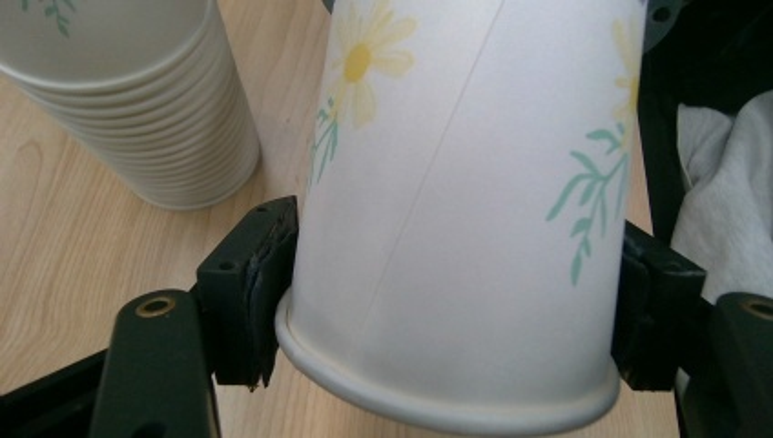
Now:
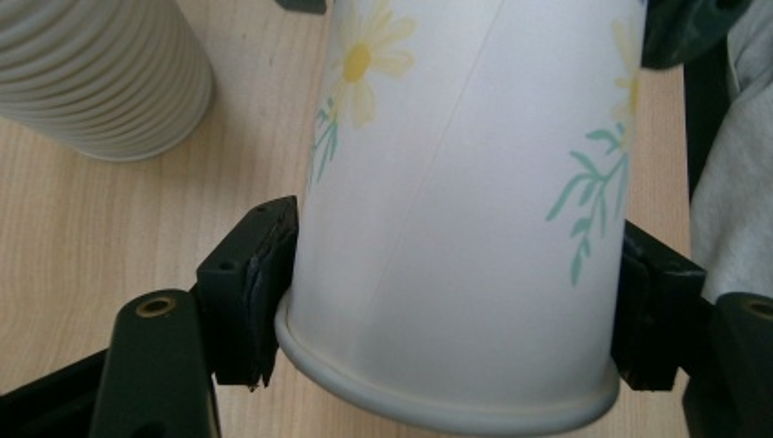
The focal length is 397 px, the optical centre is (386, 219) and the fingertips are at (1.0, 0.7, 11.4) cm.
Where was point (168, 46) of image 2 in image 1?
[229, 114]
